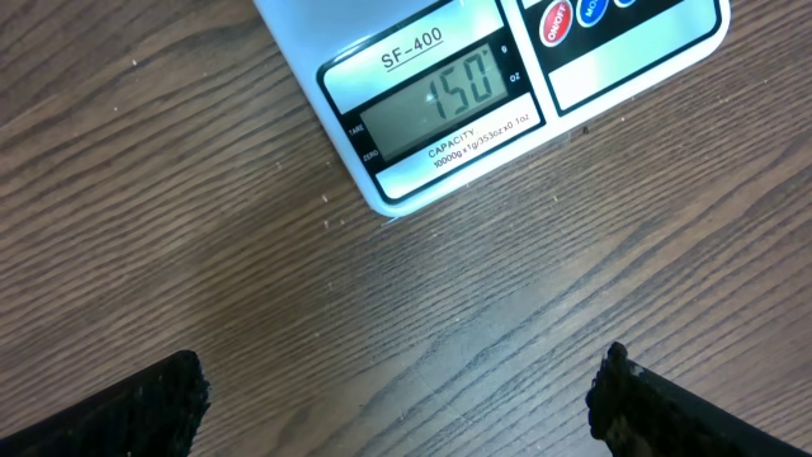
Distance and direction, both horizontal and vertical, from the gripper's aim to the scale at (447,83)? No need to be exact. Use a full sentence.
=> To aim the arm at the scale at (447,83), jog it 0.01 metres right and 0.05 metres up.
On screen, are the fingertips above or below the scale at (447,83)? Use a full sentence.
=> The fingertips appear below the scale at (447,83) in the picture.
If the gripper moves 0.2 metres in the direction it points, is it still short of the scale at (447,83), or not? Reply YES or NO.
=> NO
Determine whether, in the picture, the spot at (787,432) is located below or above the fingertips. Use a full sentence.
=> The spot at (787,432) appears below the fingertips in the picture.
